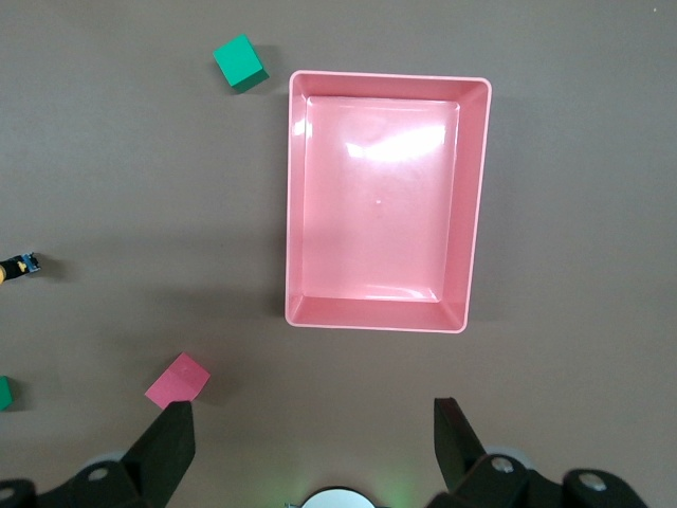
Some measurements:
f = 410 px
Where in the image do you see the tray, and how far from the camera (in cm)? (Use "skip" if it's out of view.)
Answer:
(378, 316), 57.8 cm
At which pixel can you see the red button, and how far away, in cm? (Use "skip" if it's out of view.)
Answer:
skip
